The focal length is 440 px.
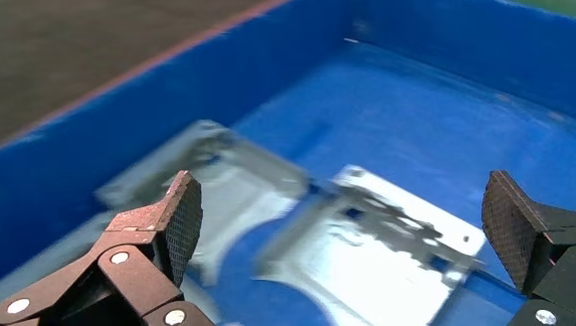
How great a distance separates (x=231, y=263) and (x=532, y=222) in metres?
0.222

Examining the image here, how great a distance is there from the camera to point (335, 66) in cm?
48.0

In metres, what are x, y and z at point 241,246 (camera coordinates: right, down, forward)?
(-0.032, 0.058, 0.312)

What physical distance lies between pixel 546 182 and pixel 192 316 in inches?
13.75

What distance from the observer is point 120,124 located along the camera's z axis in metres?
0.327

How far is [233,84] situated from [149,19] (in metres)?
0.423

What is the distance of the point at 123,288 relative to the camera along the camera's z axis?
3.60 inches

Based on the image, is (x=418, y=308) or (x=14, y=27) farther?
(x=14, y=27)

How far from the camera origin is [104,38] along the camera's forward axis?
68.4 centimetres

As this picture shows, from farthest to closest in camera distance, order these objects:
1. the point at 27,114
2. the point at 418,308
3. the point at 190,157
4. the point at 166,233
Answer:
the point at 27,114 → the point at 190,157 → the point at 418,308 → the point at 166,233

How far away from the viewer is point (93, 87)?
22.62 inches

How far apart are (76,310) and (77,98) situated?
51.6 centimetres

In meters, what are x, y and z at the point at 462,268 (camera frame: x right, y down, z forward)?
(0.111, 0.067, 0.273)

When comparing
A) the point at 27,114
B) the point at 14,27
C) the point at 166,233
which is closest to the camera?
the point at 166,233

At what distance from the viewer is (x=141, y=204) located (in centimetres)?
33.7

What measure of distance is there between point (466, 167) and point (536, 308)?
0.300 meters

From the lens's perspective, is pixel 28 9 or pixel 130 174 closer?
pixel 130 174

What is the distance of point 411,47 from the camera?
481 mm

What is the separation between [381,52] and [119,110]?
0.998 ft

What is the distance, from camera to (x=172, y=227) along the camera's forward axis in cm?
12.0

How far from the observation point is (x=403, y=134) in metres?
0.393

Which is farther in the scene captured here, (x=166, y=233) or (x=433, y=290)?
(x=433, y=290)

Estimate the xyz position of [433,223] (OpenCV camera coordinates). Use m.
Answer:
(0.097, 0.040, 0.287)
